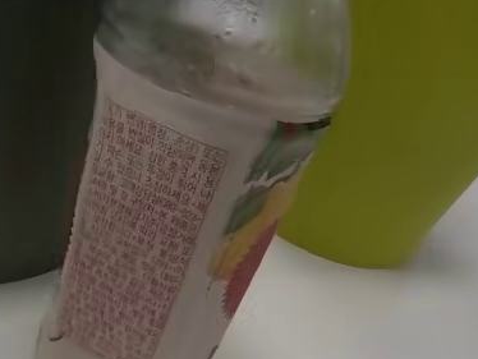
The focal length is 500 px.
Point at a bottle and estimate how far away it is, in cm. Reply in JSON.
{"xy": [217, 61], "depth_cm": 10.8}
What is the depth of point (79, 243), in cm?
14.7
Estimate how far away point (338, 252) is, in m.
0.336
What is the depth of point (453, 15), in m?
0.241
